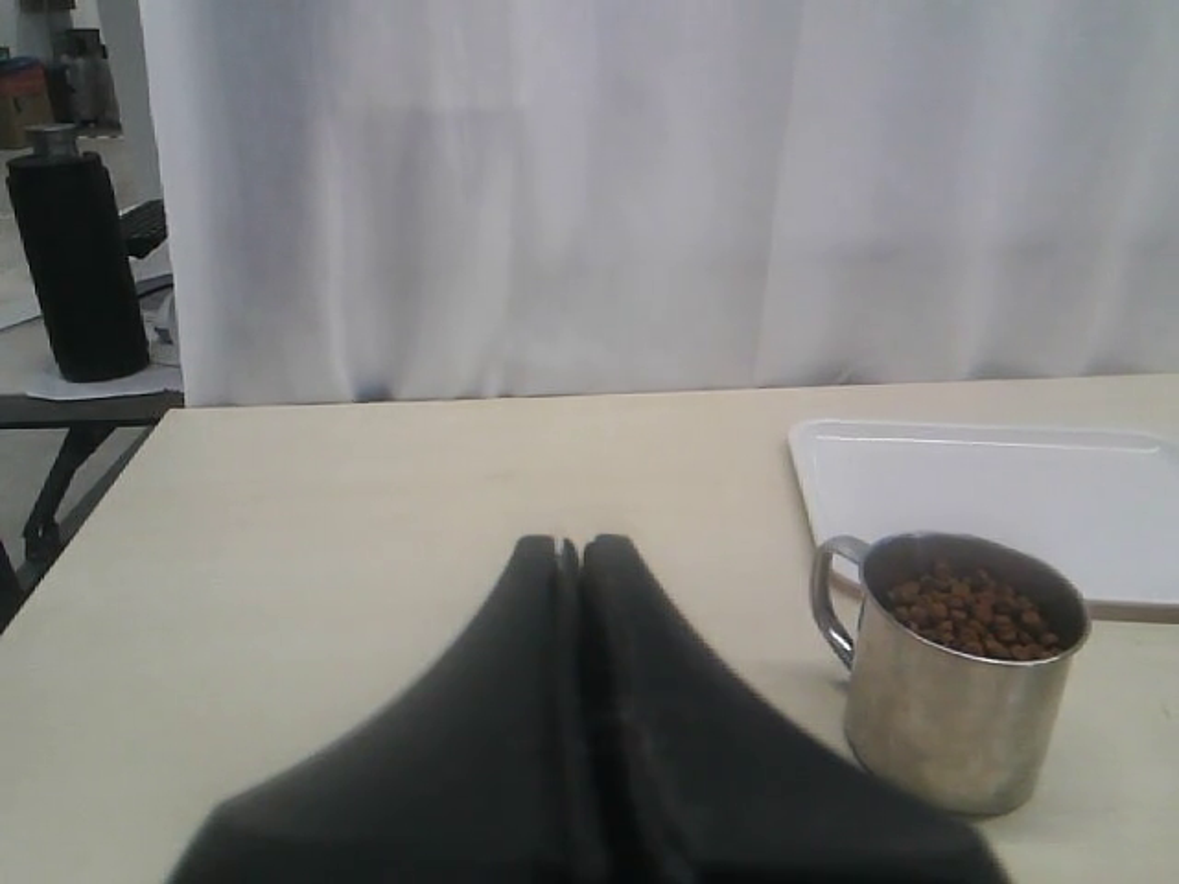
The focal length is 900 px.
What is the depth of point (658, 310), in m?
0.686
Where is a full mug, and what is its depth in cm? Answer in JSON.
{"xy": [964, 669], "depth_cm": 32.0}
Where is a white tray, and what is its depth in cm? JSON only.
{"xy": [995, 490], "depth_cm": 57.4}
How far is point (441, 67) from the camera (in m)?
0.595
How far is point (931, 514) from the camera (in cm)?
54.6
